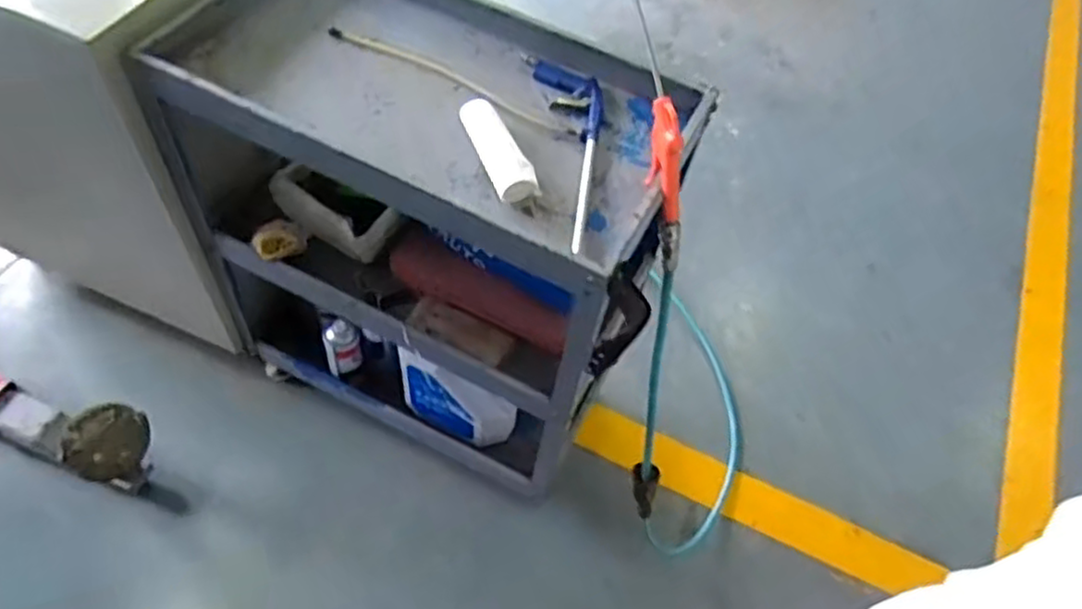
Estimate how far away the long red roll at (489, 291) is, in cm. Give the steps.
Endpoints: (395, 245), (563, 350)
Real size: about 31.7 cm
Size in the image = sqrt((563 - 395)^2 + (350 - 245)^2) = 198 px
Focal length: about 730 px
Depth = focal length * real size / size in the image = 730 * 31.7 / 198 = 116.9 cm
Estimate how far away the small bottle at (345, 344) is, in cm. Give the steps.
Endpoints: (337, 318), (349, 373)
Real size: about 10.9 cm
Size in the image = sqrt((349 - 337)^2 + (373 - 318)^2) = 56 px
Depth = focal length * real size / size in the image = 730 * 10.9 / 56 = 142.1 cm
